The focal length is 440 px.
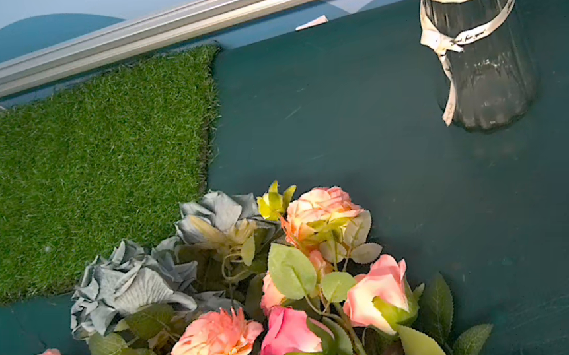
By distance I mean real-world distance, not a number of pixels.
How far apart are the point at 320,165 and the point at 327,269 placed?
146mm

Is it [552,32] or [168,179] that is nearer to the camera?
[552,32]

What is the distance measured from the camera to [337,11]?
62.3cm

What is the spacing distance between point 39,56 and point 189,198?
0.350 meters

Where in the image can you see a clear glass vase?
[476,14]

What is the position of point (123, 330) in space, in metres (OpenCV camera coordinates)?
(-0.125, 0.119, 0.402)

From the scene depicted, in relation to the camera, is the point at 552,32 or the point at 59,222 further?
the point at 59,222

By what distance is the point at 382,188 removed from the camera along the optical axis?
0.460 meters

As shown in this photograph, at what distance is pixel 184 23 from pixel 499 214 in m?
0.463

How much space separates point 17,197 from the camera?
2.556ft

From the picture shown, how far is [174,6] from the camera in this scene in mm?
670

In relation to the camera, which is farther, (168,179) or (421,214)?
(168,179)

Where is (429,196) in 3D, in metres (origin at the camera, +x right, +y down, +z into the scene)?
(0.146, 0.017, 0.426)

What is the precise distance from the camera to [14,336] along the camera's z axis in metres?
0.636

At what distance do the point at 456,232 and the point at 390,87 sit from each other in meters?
0.200

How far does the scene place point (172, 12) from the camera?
0.654 m

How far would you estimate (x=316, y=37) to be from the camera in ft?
2.085

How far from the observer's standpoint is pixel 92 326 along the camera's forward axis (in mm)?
417
